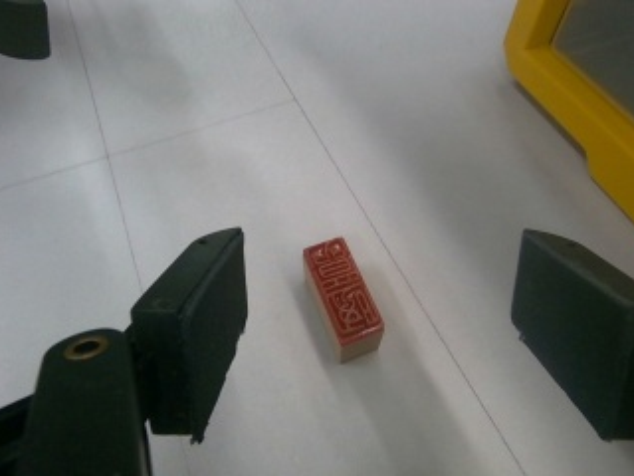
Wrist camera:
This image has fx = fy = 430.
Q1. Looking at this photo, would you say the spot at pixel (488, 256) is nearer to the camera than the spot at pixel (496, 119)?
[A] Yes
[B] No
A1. A

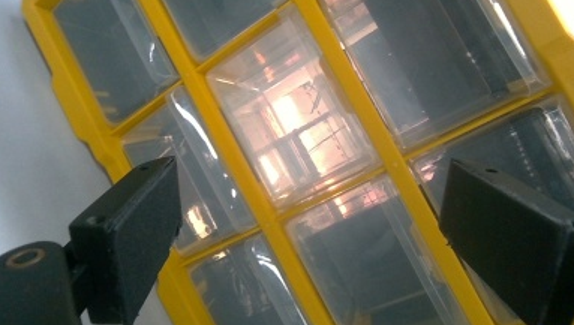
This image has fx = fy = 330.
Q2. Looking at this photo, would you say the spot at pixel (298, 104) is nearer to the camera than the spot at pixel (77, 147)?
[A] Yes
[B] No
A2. A

